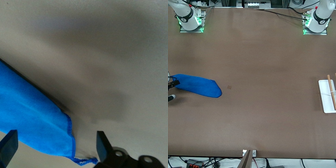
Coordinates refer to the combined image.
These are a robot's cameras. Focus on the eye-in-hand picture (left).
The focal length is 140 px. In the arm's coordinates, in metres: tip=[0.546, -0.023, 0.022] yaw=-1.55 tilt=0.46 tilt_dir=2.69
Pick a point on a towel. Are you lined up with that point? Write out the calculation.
Towel: at (7, 101)
Where the gripper would land: (60, 126)
Offset right in the image ≈ -0.072 m
Offset up in the image ≈ 0.027 m
Image right, in the arm's axes = (cos(yaw), sin(yaw)) = (cos(-1.55), sin(-1.55)) = (0.021, -1.000)
Image up, in the arm's axes = (-sin(yaw), cos(yaw)) = (1.000, 0.021)
Move = offset right × image right + offset up × image up = -0.072 × (0.021, -1.000) + 0.027 × (1.000, 0.021) = (0.025, 0.073) m
Target = tip + move = (0.546, -0.023) + (0.025, 0.073) = (0.571, 0.050) m
Length of the move = √(0.025² + 0.073²) = 0.077 m
Lined up (within 0.02 m)? 0.077 ≥ 0.02, so no
